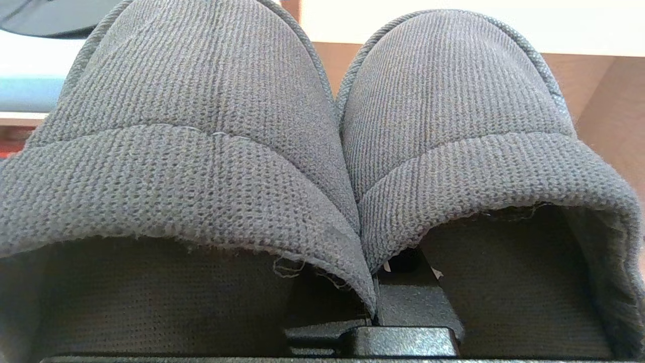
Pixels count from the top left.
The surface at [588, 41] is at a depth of 605 millimeters.
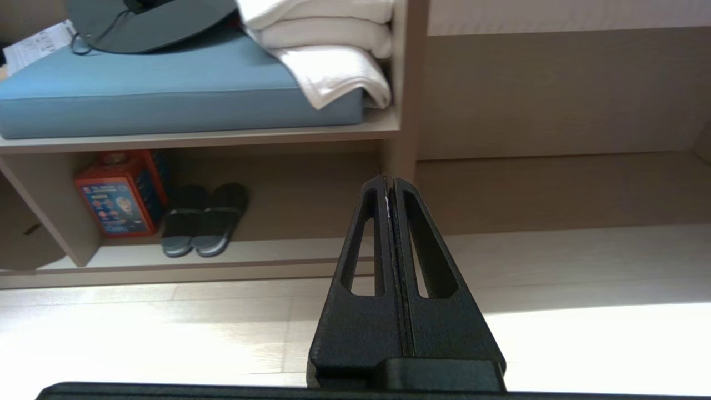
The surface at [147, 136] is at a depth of 712 millimeters.
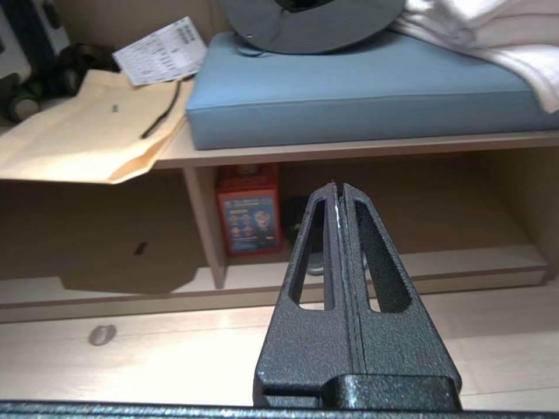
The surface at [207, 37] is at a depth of 1020 millimeters.
